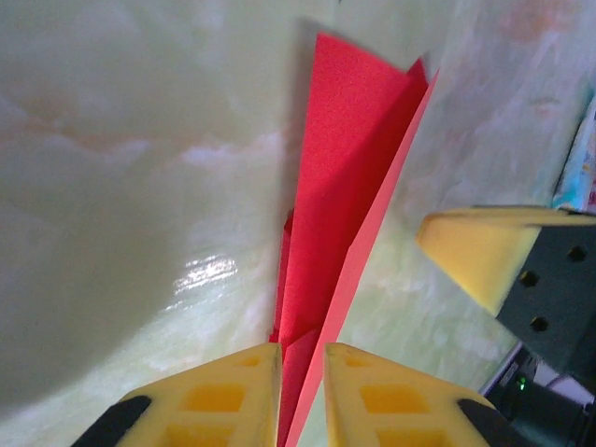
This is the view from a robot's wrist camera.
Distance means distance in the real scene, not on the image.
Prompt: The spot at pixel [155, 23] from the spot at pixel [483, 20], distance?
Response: around 176 mm

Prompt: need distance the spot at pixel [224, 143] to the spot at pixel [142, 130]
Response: around 23 mm

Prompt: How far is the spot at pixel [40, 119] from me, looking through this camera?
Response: around 74 mm

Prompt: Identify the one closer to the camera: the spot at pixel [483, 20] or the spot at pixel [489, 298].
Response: the spot at pixel [489, 298]

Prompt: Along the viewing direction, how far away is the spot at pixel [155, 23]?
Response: around 84 mm

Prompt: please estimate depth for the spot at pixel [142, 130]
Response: around 87 mm

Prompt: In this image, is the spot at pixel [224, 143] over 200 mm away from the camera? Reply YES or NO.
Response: NO

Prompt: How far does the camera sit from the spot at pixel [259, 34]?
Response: around 103 mm

